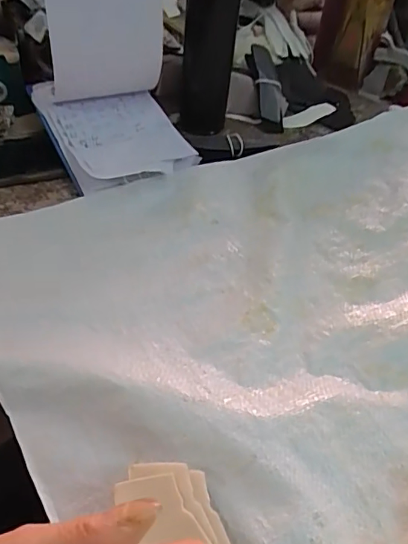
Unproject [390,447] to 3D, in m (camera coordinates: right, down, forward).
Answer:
(0.133, 0.126, 0.329)

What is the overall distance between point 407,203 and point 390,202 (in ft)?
0.069

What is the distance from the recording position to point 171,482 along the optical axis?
27.2 centimetres

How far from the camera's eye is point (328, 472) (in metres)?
0.306

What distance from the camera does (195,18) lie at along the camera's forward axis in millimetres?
614

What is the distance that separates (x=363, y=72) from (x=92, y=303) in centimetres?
67.2

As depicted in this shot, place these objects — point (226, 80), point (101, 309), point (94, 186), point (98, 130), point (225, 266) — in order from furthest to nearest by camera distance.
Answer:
point (226, 80) > point (98, 130) > point (94, 186) > point (225, 266) > point (101, 309)

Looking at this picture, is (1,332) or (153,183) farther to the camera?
(153,183)

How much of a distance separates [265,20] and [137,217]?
540 mm

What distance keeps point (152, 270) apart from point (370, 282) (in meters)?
0.218

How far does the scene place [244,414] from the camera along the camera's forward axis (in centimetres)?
32.2

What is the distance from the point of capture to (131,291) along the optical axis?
41.9cm

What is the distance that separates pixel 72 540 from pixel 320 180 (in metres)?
0.525

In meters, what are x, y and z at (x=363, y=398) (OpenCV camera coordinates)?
(0.124, 0.099, 0.361)

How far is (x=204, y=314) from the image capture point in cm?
41.1

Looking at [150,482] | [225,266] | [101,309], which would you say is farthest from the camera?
[225,266]

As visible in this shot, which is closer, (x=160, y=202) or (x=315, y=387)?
(x=315, y=387)

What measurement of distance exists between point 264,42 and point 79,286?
593 mm

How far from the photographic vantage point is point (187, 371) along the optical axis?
0.352 meters

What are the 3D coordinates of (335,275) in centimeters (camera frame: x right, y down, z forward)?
(13.2, 0.5, 47.6)

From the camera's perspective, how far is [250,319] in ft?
1.332

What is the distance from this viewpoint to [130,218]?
500mm

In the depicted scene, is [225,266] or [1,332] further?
[225,266]
